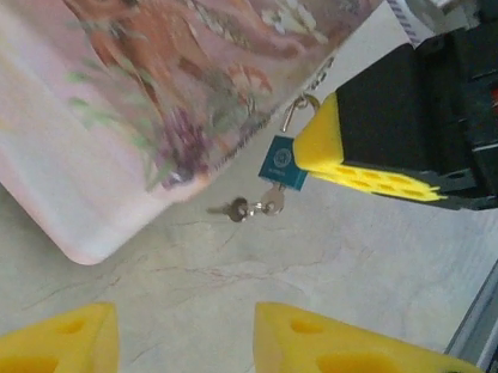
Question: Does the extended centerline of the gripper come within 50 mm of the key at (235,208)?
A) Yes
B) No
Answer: B

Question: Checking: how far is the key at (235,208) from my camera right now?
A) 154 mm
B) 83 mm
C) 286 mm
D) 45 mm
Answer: C

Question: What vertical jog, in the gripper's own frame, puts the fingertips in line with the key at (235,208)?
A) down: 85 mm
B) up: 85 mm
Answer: A

